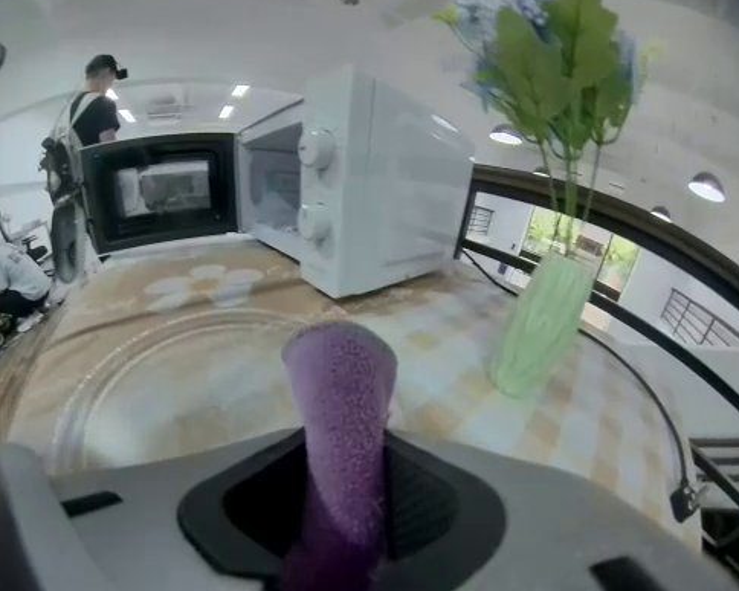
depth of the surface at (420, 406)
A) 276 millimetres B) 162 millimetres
B)
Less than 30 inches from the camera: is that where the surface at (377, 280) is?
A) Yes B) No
A)
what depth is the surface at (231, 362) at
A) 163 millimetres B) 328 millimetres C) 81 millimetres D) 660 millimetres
A)
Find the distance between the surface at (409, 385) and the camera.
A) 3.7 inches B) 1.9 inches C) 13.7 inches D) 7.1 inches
D)
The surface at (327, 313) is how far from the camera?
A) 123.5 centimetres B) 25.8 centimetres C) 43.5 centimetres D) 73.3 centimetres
B)
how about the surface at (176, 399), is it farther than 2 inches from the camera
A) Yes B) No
A)
